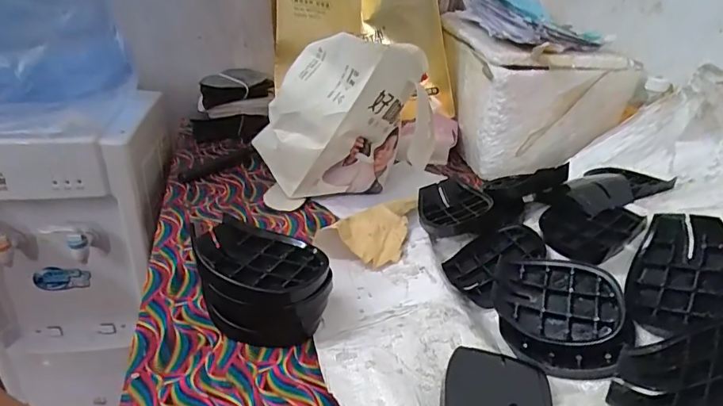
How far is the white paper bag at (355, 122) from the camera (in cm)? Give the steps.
Endpoints: (252, 140), (436, 140)
Physical span ~ 26.7 cm
Apparent span = 436 - 252 = 184 px
Focal length ~ 490 px
Distance from the camera = focal length * physical span / apparent span = 490 * 26.7 / 184 = 71.1 cm
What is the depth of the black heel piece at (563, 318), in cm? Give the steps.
Endpoints: (499, 327), (634, 328)
Physical span ~ 13.0 cm
Apparent span = sqrt((634 - 499)**2 + (328 - 327)**2) = 135 px
Distance from the camera = focal length * physical span / apparent span = 490 * 13.0 / 135 = 47.2 cm
